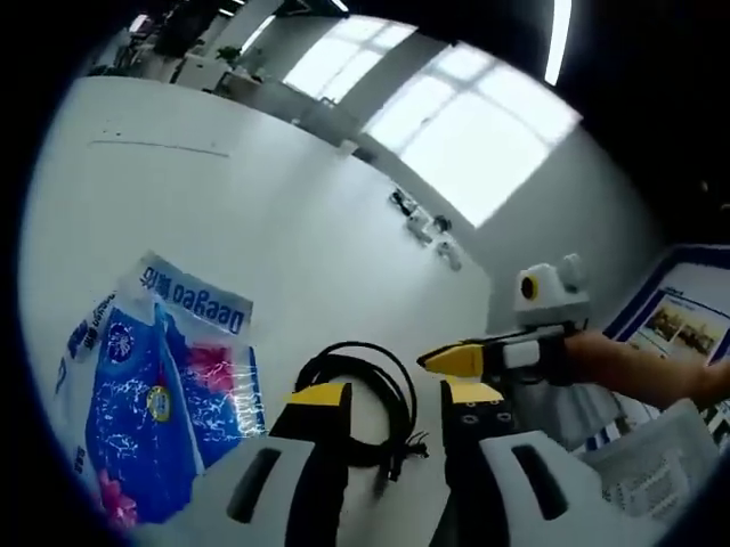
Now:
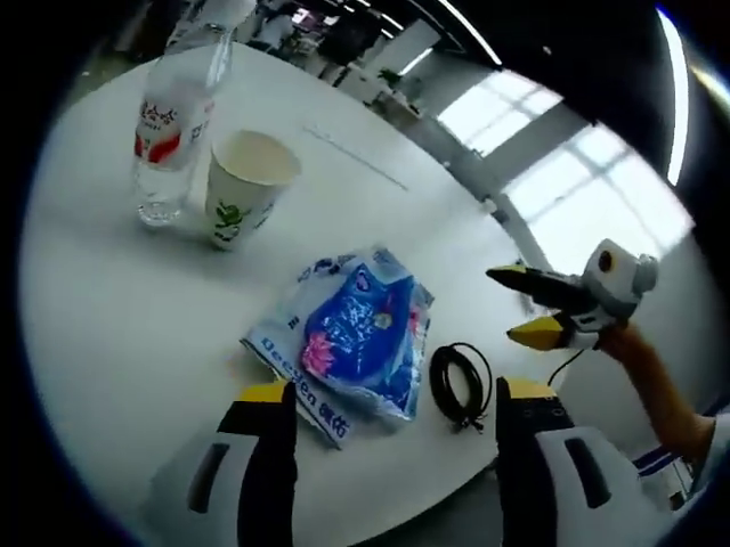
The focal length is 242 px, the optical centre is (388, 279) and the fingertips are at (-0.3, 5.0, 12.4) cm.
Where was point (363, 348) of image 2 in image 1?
[157, 463]
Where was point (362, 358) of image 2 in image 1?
[163, 481]
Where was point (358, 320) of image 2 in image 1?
[132, 420]
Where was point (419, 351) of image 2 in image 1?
[249, 409]
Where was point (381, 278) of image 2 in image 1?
[149, 318]
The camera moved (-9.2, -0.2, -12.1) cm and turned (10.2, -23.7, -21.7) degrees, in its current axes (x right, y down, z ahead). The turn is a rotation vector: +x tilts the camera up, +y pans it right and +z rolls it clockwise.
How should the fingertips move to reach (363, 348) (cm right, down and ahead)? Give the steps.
Match in image 1: (157, 463)
Lens distortion: too large to triangulate
Depth ~ 20.0 cm
Right of the camera ~ -2.2 cm
Down from the camera ~ 5.9 cm
Offset = (right, down, depth) - fingertips = (-2.2, 5.9, 20.0) - (-0.3, 5.0, 12.4) = (-1.9, 0.9, 7.6) cm
If I closed now, would that point be between the fingertips? no
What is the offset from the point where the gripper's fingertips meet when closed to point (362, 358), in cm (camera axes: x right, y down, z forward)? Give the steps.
Match in image 1: (163, 481)
Lens distortion: too large to triangulate
Depth ~ 19.2 cm
Right of the camera ~ -2.2 cm
Down from the camera ~ 6.5 cm
Offset = (right, down, depth) - fingertips = (-2.2, 6.5, 19.2) - (-0.3, 5.0, 12.4) = (-1.9, 1.5, 6.8) cm
If I closed now, would that point be between the fingertips? no
